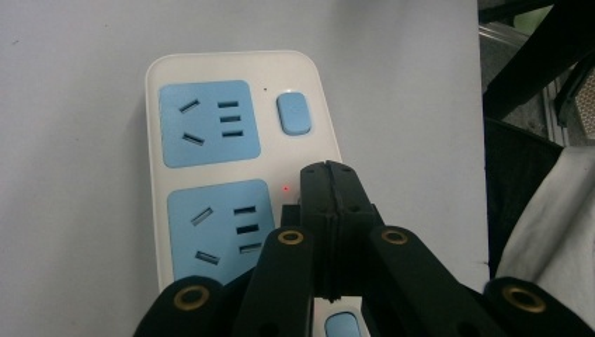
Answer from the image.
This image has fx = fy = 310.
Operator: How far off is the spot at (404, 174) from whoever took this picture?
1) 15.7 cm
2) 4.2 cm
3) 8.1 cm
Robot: 1
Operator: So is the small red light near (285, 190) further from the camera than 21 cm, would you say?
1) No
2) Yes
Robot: 1
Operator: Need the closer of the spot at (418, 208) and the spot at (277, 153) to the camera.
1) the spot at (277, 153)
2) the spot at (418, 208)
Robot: 1
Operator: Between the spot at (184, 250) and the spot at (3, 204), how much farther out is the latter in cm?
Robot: 2.2 cm
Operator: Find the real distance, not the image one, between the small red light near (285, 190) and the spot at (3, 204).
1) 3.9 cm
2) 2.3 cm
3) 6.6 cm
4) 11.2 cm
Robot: 4
